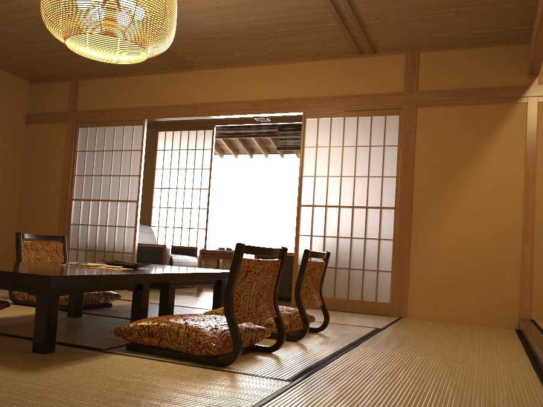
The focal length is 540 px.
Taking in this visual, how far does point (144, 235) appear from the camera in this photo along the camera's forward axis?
6.93m

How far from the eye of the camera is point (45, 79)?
675 cm

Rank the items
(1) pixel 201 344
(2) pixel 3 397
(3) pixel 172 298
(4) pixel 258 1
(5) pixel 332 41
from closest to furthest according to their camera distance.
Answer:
(2) pixel 3 397 < (1) pixel 201 344 < (3) pixel 172 298 < (4) pixel 258 1 < (5) pixel 332 41

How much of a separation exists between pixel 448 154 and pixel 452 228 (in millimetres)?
672

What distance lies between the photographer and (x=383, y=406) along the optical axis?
1.86 meters

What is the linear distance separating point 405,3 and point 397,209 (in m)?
1.78

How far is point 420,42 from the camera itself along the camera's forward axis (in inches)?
195

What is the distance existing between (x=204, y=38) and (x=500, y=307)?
361 cm

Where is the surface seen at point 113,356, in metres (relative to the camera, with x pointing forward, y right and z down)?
(2.38, -0.71, 0.69)

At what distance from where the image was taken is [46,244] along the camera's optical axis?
14.3ft

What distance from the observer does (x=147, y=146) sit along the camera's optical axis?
26.7 ft

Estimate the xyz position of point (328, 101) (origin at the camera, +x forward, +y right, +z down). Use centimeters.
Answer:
(533, 56, -100)

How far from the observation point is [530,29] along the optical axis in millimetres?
4546

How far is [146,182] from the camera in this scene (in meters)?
8.06

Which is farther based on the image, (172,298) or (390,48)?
(390,48)

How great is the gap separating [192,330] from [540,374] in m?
1.72

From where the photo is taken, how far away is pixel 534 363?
9.53ft

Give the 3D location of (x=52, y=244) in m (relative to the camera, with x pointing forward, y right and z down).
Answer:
(4.41, -1.82, 0.34)

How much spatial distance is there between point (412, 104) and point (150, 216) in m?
4.41

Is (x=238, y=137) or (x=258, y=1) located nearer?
(x=258, y=1)

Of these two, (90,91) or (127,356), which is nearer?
(127,356)

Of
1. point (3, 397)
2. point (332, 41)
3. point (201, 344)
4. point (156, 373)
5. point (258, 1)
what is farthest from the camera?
point (332, 41)

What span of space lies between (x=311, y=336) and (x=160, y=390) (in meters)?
1.65
